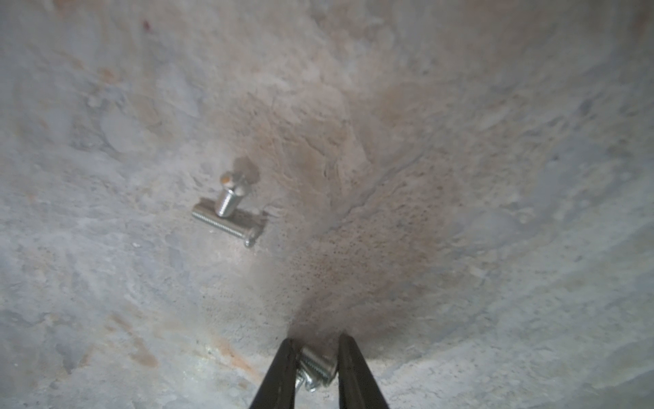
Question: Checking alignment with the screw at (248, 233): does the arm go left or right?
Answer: left

